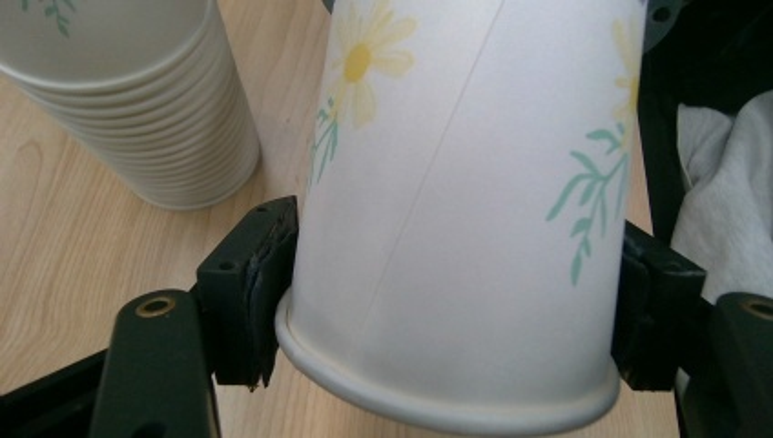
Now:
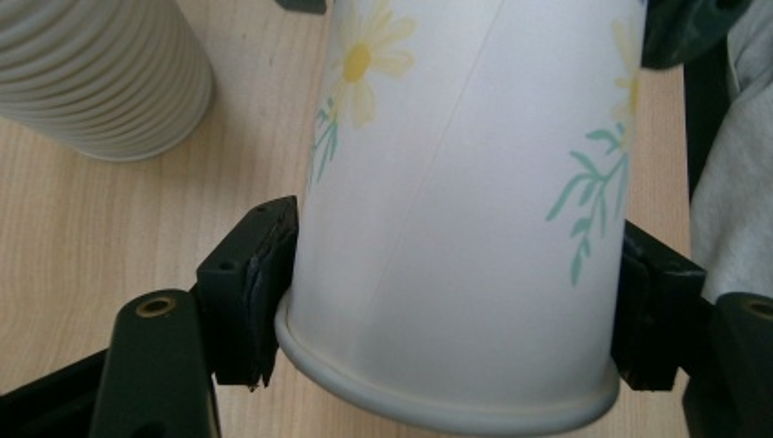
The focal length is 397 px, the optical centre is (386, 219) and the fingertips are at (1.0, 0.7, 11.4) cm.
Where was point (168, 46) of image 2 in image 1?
[229, 114]
